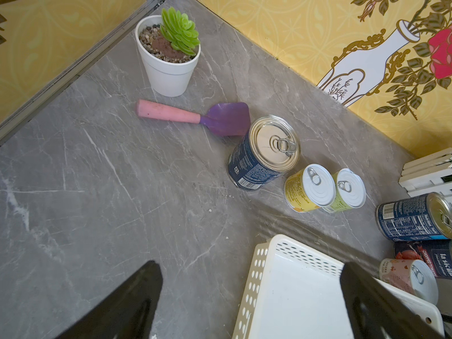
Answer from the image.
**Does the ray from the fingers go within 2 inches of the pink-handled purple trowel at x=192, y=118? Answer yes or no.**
no

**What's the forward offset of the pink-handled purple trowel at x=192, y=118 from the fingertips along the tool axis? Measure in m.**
0.277 metres

